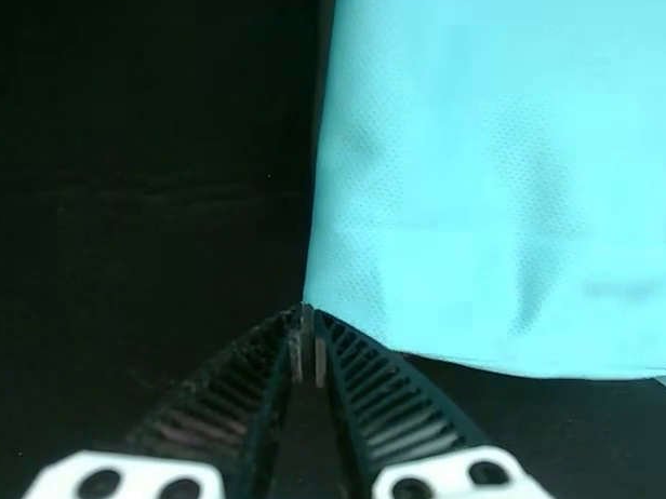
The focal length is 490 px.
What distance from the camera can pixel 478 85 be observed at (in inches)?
6.34

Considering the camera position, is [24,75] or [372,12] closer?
[372,12]

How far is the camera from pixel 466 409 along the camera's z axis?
250mm

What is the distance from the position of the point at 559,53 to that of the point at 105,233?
0.189 metres

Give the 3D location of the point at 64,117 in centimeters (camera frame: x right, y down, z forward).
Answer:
(-10.8, -5.3, 19.7)

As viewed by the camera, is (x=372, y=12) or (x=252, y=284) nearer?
(x=372, y=12)

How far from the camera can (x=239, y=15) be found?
19.2cm

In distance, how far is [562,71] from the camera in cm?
16.4

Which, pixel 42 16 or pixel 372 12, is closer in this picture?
pixel 372 12

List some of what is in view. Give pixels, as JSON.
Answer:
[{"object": "turquoise shirt", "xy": [496, 175]}]

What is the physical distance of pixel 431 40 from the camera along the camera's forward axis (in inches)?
6.09

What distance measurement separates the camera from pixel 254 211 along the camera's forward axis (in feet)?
0.706

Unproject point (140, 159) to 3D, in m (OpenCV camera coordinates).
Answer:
(-0.081, -0.038, 0.205)

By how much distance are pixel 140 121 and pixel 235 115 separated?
3.9 centimetres

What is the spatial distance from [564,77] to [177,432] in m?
0.158

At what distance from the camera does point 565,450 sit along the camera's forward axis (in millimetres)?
261

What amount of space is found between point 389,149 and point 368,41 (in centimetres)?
3.3

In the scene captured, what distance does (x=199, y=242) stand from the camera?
217mm
